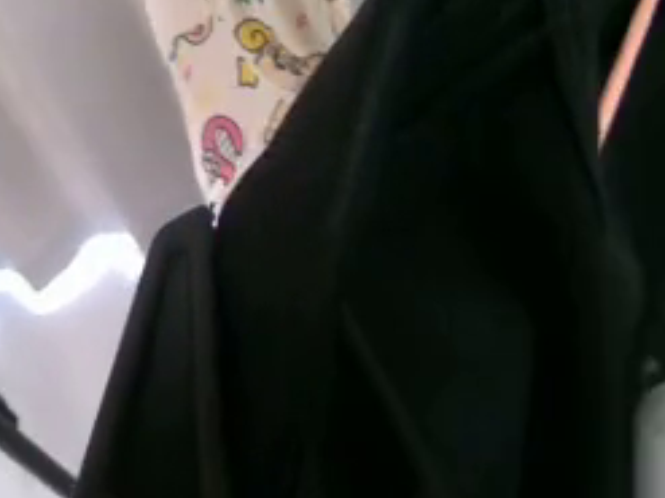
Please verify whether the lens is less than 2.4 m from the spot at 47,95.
Yes.
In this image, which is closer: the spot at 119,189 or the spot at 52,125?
The spot at 52,125.
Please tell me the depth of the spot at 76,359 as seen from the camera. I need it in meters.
About 1.32 m.
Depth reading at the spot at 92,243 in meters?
About 1.41 m.
